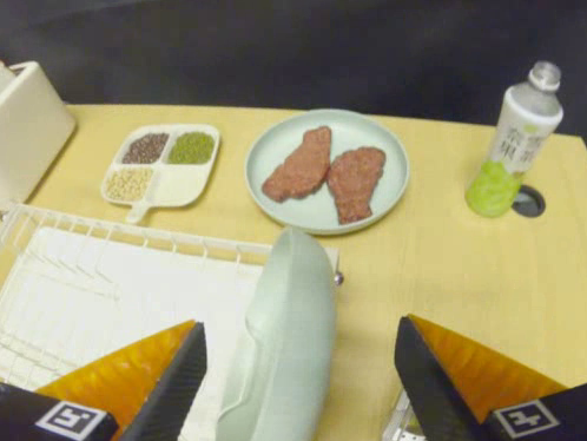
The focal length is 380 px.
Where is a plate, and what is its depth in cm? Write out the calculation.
Pixel: (310, 215)
Edges: (245, 172), (408, 172)
Size in the image = 408 - 245 = 163 px
Actual size ≈ 21.1 cm
Distance = focal length * actual size / size in the image = 380 * 21.1 / 163 = 49.2 cm
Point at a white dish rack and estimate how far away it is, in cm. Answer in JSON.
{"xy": [85, 283], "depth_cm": 37.7}
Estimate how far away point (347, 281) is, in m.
0.392
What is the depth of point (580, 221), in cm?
42.0
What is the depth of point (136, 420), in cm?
7.1
